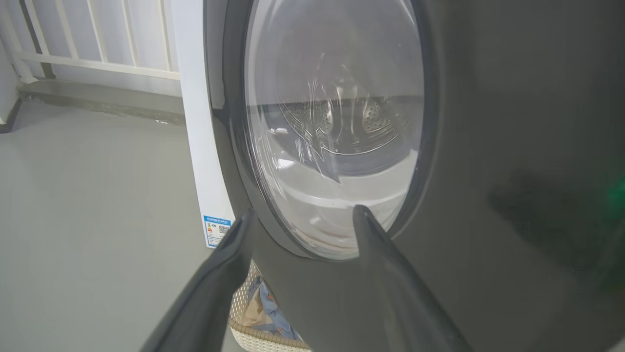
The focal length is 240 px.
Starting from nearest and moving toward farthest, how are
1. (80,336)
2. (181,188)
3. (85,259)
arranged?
1. (80,336)
2. (85,259)
3. (181,188)

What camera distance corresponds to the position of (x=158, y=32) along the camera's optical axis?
1.065m

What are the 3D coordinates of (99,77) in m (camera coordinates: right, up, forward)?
(-1.125, 0.498, 1.231)

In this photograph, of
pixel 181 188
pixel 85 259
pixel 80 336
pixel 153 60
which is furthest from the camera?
pixel 153 60

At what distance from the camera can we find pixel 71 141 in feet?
3.201

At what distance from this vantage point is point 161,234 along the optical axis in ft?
2.146

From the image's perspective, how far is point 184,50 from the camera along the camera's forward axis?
37.9cm

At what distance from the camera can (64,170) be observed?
82.0cm

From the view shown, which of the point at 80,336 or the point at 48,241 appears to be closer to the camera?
the point at 80,336

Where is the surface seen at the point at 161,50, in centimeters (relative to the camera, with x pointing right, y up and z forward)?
(-70.4, 56.5, 110.9)

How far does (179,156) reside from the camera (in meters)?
1.004

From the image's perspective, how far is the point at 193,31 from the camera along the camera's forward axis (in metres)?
0.366

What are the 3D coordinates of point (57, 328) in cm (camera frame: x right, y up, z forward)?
(-49.0, -30.4, 43.1)

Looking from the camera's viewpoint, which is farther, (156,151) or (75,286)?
(156,151)

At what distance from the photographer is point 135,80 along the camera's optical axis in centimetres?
123.7

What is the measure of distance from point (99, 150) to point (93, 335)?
78.9 cm

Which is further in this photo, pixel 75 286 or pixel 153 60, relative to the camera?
pixel 153 60

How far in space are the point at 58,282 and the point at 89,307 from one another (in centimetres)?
11.1

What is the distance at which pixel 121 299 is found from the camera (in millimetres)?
500

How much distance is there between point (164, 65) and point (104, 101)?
375mm

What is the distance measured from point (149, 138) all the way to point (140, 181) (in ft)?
1.175

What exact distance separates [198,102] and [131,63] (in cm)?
106.1

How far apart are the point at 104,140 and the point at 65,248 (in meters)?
0.628
